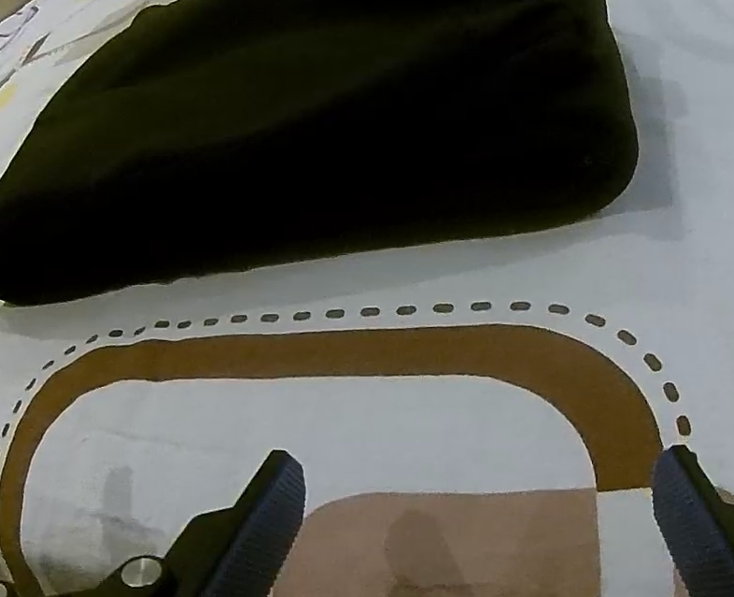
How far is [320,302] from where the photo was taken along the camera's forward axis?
0.20 m

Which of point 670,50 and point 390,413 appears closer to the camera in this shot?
point 390,413

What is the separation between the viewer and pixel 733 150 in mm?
197

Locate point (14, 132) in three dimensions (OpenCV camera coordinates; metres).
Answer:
(-0.344, -0.154, 0.456)

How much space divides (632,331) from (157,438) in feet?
0.52

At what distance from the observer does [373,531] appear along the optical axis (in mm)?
142

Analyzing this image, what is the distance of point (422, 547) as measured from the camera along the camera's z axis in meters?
0.14

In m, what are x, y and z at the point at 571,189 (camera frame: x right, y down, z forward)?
(0.070, -0.039, 0.188)

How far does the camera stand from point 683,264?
0.17m

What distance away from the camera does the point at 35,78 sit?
0.56 metres

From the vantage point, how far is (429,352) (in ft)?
0.57

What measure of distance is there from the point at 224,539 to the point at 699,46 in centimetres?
31.8

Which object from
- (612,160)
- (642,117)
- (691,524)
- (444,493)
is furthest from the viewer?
(642,117)

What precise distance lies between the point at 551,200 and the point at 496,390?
74 millimetres

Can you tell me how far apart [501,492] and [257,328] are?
10.3 centimetres

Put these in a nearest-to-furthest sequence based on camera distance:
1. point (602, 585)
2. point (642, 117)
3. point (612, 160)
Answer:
point (602, 585) < point (612, 160) < point (642, 117)

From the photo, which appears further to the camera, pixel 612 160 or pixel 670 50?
pixel 670 50

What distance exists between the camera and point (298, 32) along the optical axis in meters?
0.24

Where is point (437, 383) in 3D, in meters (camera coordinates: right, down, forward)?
(0.020, 0.025, 0.166)

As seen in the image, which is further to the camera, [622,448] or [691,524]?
[622,448]

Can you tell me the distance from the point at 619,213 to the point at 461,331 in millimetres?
75

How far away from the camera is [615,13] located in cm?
29.5

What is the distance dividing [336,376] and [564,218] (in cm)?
9.7
